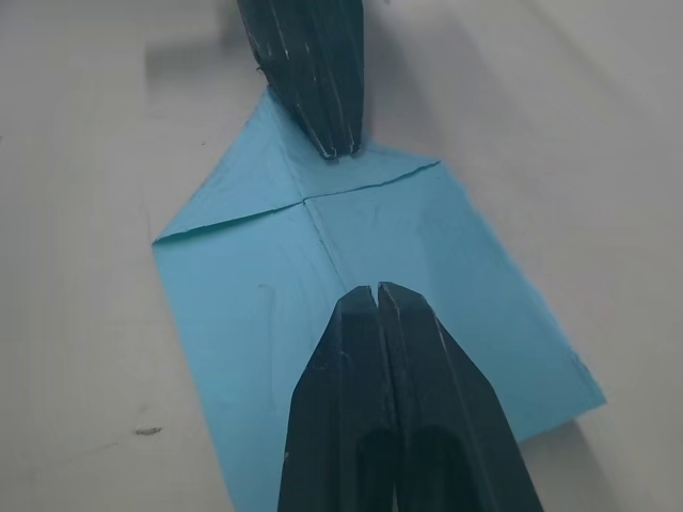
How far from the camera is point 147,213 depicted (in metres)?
0.120

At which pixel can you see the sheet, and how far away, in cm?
(244, 298), 10.4 cm

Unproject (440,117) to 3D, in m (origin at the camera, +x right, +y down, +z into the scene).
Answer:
(0.035, -0.048, 0.147)

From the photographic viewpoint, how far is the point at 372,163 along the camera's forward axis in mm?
134

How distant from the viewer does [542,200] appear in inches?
5.18

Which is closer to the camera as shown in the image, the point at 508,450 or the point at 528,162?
the point at 508,450

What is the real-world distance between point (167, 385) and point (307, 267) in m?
0.043

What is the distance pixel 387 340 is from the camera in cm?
7.2

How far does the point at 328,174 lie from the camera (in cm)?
12.6

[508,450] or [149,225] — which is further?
[149,225]

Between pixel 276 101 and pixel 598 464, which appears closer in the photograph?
pixel 598 464

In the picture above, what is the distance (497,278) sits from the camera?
0.113m

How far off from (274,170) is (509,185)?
0.244ft

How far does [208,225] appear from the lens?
113mm

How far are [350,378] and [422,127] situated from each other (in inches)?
4.07

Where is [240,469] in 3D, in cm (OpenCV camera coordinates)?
(-2.1, 4.4, 8.5)

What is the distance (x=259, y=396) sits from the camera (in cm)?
9.1

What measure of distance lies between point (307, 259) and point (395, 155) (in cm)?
5.3
